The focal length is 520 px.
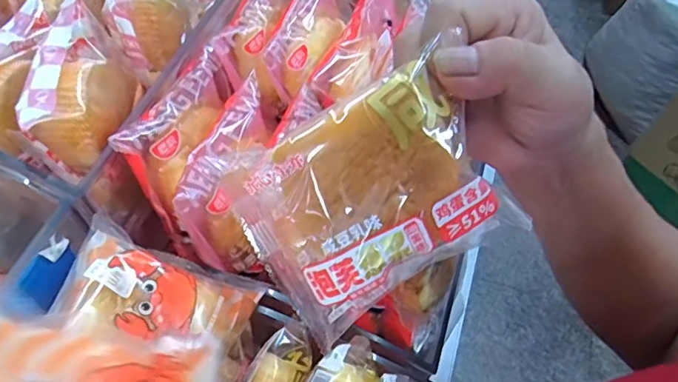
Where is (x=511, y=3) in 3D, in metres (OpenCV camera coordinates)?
(0.079, -0.087, 0.239)

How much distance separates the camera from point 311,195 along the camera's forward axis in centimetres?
21.1

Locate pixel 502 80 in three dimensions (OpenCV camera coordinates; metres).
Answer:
(0.070, -0.047, 0.220)

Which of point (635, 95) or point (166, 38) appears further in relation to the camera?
point (635, 95)

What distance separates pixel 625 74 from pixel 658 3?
18.3 centimetres

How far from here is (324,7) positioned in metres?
0.466

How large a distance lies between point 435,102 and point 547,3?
4.523 feet

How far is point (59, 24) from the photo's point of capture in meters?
0.324

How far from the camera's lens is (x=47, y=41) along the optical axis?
1.055 ft

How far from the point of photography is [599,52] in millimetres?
1226

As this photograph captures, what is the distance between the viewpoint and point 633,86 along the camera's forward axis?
122.1 cm

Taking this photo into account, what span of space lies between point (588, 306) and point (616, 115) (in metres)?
1.110

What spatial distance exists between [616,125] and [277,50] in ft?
3.818

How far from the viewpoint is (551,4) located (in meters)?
1.398

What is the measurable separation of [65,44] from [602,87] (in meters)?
1.258

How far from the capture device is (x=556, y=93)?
0.734 ft

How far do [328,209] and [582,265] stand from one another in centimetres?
19.3

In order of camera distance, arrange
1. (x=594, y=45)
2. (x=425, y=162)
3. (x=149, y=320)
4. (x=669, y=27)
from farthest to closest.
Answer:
(x=594, y=45), (x=669, y=27), (x=149, y=320), (x=425, y=162)

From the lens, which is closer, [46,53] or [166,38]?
[46,53]

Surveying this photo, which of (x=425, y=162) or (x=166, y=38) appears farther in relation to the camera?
(x=166, y=38)

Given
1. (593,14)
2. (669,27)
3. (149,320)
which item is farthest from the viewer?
(593,14)

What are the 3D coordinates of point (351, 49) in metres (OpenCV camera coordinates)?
(0.010, -0.113, 0.412)

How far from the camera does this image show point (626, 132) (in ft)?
4.259
